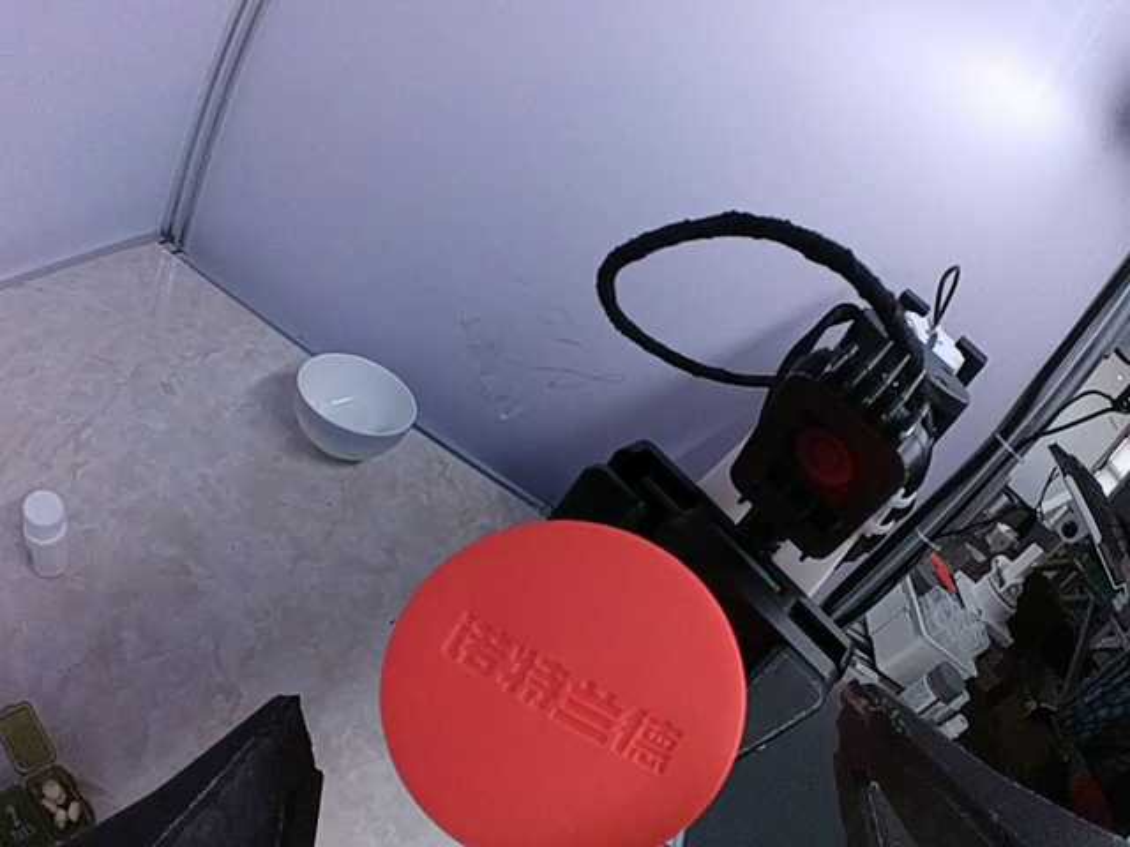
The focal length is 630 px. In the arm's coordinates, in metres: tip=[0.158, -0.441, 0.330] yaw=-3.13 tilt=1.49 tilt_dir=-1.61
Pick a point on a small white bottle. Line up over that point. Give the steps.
Small white bottle: at (45, 516)
Spot straight below the gripper: (574, 732)
Error right in the image ≈ -0.235 m
Error up in the image ≈ 0.171 m
Image right, in the arm's axes = (cos(yaw), sin(yaw)) = (cos(-3.13), sin(-3.13)) = (-1.000, -0.012)
Image up, in the arm's axes = (-sin(yaw), cos(yaw)) = (0.012, -1.000)
Move = error right × image right + error up × image up = -0.235 × (-1.000, -0.012) + 0.171 × (0.012, -1.000) = (0.237, -0.168) m
Goal = tip + move = (0.158, -0.441) + (0.237, -0.168) = (0.395, -0.609) m
Length of the move = √(0.237² + (-0.168)²) = 0.291 m
Lined up to begin with (within 0.02 m)? 0.291 ≥ 0.02, so no
